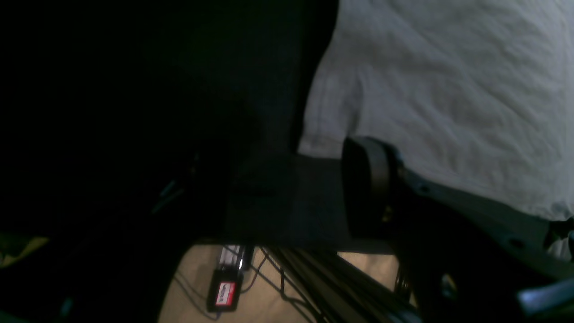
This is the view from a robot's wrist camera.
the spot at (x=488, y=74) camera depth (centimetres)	20.9
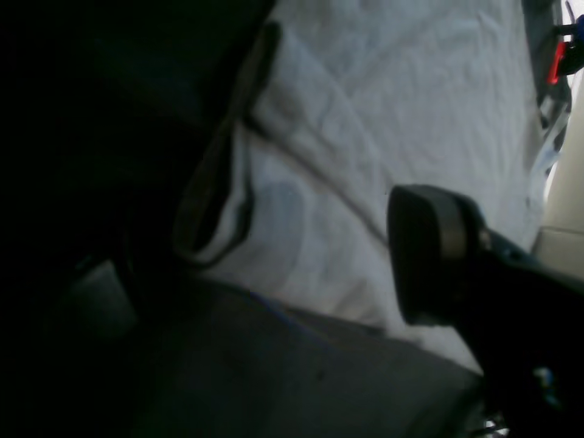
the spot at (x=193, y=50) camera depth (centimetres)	11.4
